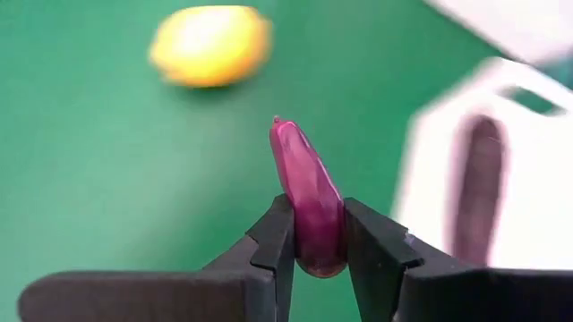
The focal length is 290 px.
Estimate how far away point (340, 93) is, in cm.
25.8
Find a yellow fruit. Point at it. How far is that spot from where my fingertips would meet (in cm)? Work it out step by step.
Where the fingertips would meet: pixel (315, 214), depth ≈ 11.0 cm
Yellow fruit: pixel (211, 43), depth ≈ 18.5 cm
Forward = object depth − fingertip depth = 18.5 − 11.0 = 7.5 cm
Right of the fingertips ≈ -6.0 cm
Down from the fingertips ≈ -9.6 cm
Distance = √(forward² + right² + down²) = √(7.5² + (-6.0)² + (-9.6)²) = 13.6 cm
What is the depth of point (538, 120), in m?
0.253
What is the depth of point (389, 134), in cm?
26.7
